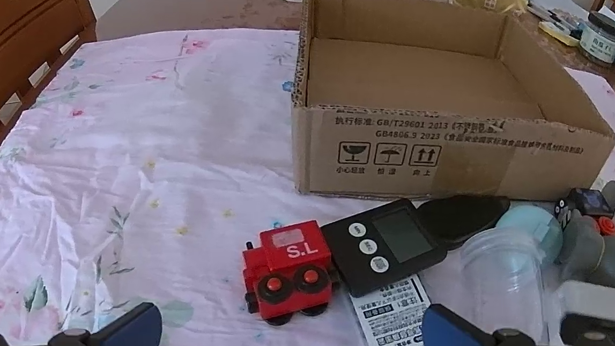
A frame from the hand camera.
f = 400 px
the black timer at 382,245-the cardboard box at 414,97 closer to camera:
The black timer
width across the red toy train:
5 centimetres
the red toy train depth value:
22 centimetres
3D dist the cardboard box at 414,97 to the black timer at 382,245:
18 centimetres
